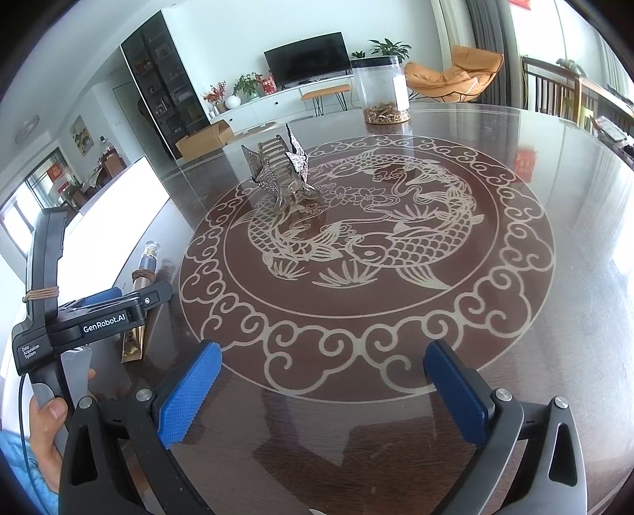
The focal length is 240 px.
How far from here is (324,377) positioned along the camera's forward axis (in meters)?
0.124

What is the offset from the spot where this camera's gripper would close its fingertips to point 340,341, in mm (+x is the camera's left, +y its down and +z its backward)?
(-10, 3, -6)

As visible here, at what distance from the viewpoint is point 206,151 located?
2440mm

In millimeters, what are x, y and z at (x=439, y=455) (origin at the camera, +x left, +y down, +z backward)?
(-56, 86, -81)

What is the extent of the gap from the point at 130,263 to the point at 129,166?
0.176 meters

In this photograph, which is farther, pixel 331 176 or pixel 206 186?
pixel 206 186

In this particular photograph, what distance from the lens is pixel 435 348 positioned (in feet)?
0.332

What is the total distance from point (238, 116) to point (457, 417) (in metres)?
3.226

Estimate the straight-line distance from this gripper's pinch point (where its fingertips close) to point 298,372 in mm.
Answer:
24

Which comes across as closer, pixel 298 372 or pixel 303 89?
pixel 298 372

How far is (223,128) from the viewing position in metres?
2.371

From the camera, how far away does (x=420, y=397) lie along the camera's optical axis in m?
0.103

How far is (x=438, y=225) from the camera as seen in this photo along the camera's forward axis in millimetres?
171

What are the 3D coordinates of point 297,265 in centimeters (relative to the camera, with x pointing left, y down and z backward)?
(1.7, -0.5, -18.2)

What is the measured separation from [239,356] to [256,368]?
17 millimetres

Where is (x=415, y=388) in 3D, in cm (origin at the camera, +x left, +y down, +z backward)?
(-4.8, 5.8, -10.7)

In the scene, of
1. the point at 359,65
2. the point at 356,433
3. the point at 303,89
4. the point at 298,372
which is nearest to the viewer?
the point at 356,433

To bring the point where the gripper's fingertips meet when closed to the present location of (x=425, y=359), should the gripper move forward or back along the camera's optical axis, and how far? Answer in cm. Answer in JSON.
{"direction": "back", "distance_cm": 1.9}

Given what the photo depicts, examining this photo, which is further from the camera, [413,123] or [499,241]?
[413,123]

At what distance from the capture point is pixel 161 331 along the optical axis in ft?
0.585

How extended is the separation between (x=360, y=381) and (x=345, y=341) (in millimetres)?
25

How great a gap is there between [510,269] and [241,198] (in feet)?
0.948

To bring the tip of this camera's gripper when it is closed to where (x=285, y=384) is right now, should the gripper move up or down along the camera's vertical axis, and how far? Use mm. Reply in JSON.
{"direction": "down", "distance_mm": 26}

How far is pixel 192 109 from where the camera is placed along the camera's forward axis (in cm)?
236.4

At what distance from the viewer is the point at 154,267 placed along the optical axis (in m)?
0.230

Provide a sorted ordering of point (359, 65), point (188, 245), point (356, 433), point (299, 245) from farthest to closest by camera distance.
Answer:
1. point (359, 65)
2. point (188, 245)
3. point (299, 245)
4. point (356, 433)

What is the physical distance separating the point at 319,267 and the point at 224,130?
9.851ft
